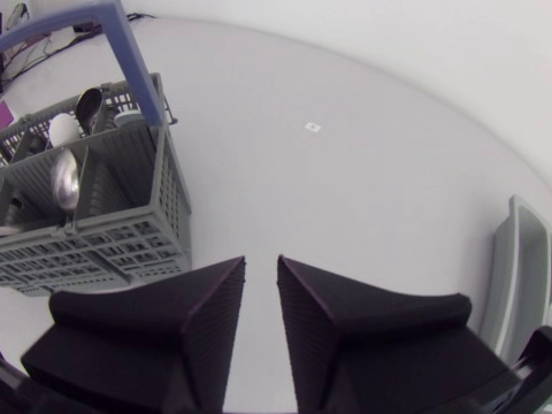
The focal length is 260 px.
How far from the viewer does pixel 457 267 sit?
0.240 m

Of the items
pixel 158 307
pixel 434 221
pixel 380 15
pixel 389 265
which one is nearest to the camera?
pixel 158 307

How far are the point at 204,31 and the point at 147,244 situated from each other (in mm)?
598

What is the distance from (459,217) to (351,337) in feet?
1.067

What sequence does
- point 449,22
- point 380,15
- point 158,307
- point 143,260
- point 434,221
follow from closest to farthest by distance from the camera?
point 158,307, point 143,260, point 434,221, point 449,22, point 380,15

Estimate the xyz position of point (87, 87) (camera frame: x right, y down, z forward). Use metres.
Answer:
(-0.378, -0.237, 0.386)

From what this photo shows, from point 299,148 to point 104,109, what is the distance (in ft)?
0.736

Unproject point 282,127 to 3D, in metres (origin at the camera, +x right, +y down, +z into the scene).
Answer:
(0.009, -0.105, 0.335)

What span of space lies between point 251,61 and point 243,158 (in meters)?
0.253

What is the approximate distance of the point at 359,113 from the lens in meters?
0.366

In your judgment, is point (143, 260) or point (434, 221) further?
point (434, 221)

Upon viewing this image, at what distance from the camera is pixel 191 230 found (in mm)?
246

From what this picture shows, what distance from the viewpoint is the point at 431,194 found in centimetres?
29.3

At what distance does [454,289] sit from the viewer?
0.742 feet

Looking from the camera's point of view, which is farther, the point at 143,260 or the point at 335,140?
the point at 335,140

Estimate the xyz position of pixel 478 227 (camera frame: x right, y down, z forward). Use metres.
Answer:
(0.271, 0.031, 0.271)

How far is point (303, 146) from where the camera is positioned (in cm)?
31.8

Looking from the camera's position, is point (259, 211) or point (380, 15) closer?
point (259, 211)

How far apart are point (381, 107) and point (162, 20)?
2.323 ft

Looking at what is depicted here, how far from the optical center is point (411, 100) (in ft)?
1.337

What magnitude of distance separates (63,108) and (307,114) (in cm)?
30.8

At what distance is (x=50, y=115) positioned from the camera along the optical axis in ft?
0.555

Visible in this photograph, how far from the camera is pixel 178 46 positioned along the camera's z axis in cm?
47.7
